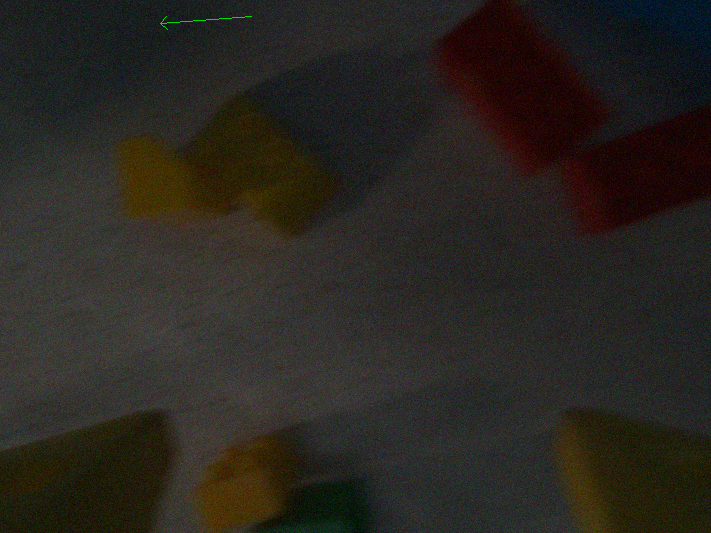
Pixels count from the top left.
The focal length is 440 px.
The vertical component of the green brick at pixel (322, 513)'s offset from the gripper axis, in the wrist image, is 3.4 in down.
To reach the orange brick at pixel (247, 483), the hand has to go left.
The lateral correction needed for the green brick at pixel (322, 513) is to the left.
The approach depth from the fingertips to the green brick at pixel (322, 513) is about 1.6 in.
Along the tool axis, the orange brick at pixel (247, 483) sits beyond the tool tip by 1.7 in.
